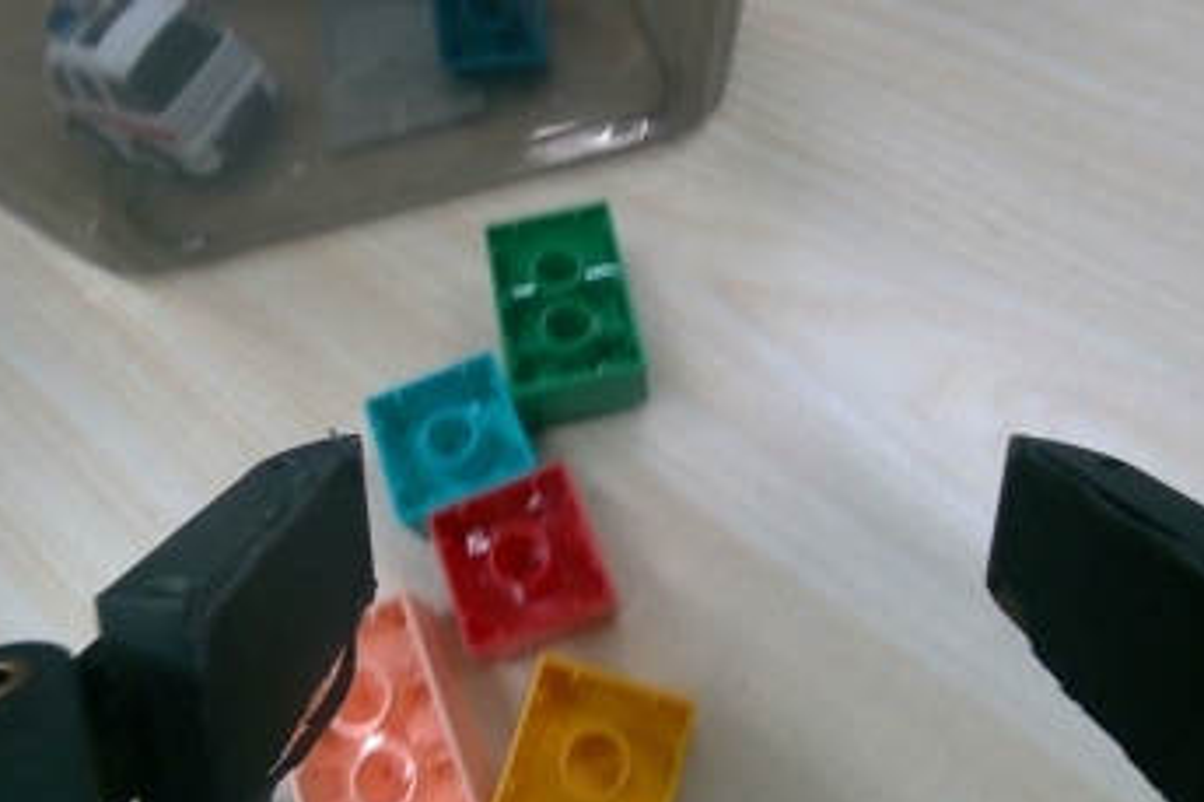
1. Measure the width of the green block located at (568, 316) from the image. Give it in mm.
approx. 31 mm
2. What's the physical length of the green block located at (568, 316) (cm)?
approx. 5.2 cm
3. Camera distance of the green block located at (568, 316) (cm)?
approx. 18.1 cm
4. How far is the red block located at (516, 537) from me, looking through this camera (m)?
approx. 0.161 m
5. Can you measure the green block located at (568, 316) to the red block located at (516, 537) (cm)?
approx. 5.4 cm
